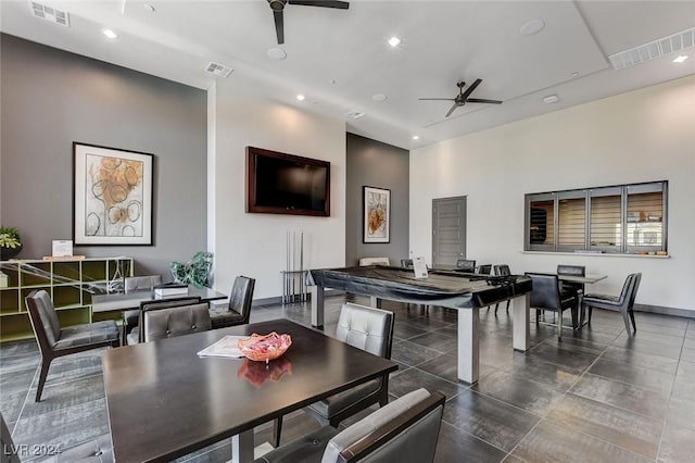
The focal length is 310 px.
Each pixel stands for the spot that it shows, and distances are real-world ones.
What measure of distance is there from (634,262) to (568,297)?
2434 mm

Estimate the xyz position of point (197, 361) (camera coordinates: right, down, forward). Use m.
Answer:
(-0.76, 0.66, 1.58)

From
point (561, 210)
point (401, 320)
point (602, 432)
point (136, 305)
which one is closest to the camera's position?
point (602, 432)

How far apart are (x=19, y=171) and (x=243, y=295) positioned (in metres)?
3.71

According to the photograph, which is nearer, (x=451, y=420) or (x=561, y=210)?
(x=451, y=420)

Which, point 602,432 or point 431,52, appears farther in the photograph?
point 431,52

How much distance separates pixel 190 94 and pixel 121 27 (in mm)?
1605

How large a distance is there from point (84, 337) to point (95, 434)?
999 millimetres

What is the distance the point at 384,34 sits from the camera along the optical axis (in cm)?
428

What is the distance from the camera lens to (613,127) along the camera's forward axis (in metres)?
6.09

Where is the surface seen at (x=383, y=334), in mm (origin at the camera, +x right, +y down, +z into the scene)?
(243, 685, 2074)

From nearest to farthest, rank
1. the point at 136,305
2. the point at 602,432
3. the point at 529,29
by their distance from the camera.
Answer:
1. the point at 602,432
2. the point at 136,305
3. the point at 529,29

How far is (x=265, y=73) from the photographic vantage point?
538 centimetres

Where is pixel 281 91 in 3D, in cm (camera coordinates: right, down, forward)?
(-127, -269, 599)

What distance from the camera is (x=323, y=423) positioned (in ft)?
5.74

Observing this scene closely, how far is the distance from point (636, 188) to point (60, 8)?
9.35 metres

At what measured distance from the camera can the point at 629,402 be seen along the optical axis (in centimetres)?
264

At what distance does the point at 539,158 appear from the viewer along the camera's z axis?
708cm

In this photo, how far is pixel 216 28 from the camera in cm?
421

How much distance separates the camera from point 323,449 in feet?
4.51

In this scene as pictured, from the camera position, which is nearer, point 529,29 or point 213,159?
point 529,29

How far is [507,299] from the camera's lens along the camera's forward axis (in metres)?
3.47

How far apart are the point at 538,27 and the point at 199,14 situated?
4.39 metres
